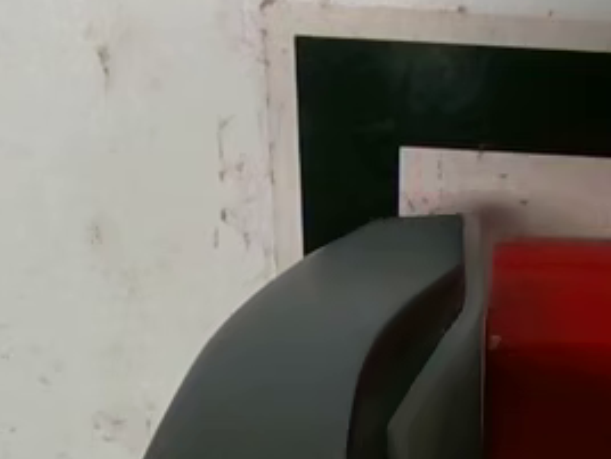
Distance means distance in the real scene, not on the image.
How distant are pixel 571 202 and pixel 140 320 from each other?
8.8 centimetres

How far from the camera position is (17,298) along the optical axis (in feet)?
0.61

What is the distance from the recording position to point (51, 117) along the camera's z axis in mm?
171

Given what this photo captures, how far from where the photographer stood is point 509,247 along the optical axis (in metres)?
0.15

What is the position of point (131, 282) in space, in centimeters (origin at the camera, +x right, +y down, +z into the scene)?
(-3.3, 1.1, 18.0)

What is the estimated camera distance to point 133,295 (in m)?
0.18

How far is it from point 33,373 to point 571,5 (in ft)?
0.42

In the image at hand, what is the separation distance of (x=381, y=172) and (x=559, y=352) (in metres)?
0.06

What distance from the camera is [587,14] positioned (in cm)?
14.5

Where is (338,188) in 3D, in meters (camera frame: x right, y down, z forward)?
(0.006, -0.007, 0.165)

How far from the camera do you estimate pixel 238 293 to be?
17.7 cm

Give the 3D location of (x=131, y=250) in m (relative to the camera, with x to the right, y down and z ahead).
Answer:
(-0.033, 0.004, 0.178)

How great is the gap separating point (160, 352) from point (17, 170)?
0.143 ft

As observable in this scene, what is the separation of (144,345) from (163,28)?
6.3 cm

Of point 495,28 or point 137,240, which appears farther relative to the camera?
point 137,240

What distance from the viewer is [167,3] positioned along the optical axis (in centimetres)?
15.9

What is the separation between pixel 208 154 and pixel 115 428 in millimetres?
67

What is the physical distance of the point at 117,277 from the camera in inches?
7.11

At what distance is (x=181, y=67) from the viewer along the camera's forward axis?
16.2 centimetres
